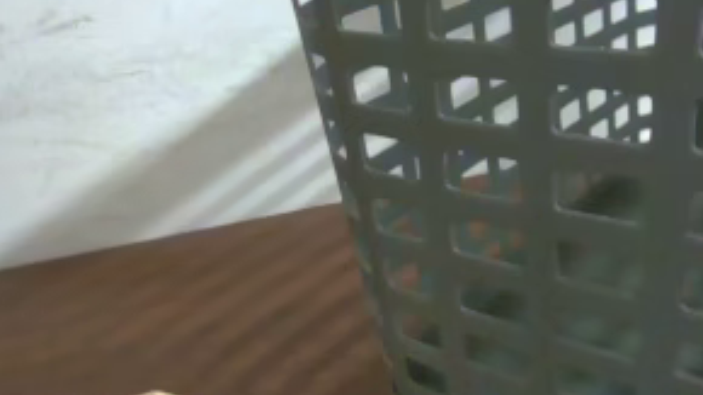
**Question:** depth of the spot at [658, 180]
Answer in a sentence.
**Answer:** The camera sees the spot at [658, 180] at a depth of 0.190 m.

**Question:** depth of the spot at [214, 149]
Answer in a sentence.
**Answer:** The camera sees the spot at [214, 149] at a depth of 0.610 m.

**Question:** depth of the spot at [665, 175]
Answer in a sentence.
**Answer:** The camera sees the spot at [665, 175] at a depth of 0.188 m.

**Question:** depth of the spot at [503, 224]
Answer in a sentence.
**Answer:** The camera sees the spot at [503, 224] at a depth of 0.226 m.

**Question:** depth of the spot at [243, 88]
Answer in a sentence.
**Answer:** The camera sees the spot at [243, 88] at a depth of 0.599 m.

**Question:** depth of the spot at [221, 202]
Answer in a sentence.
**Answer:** The camera sees the spot at [221, 202] at a depth of 0.626 m.

